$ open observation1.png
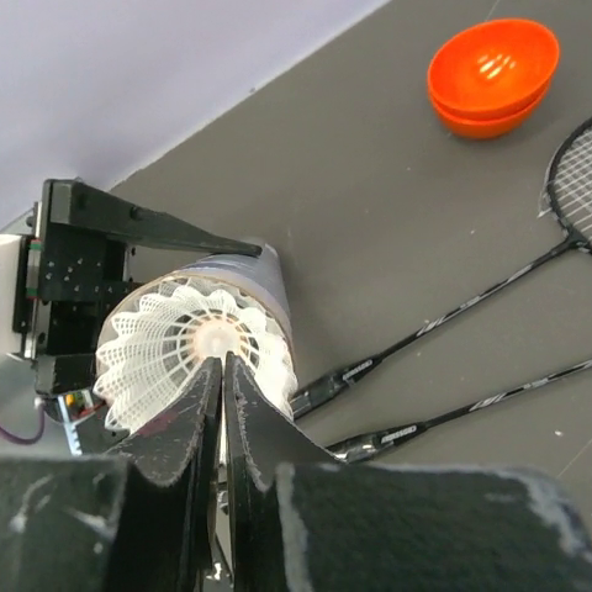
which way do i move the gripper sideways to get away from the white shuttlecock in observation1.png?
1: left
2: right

2: right

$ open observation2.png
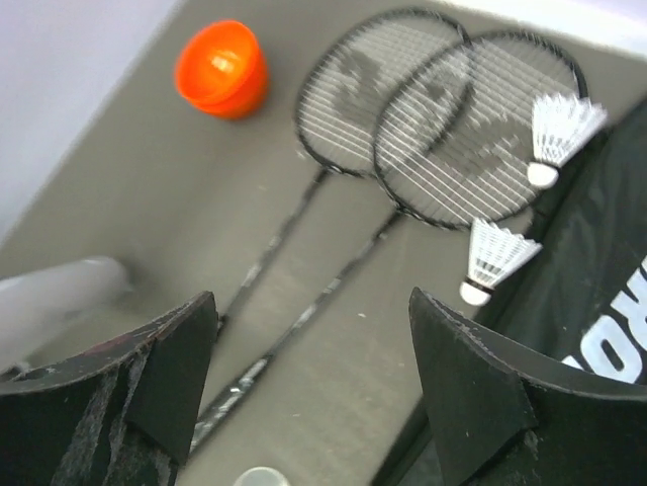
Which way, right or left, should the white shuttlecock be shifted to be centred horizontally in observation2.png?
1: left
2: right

1: left

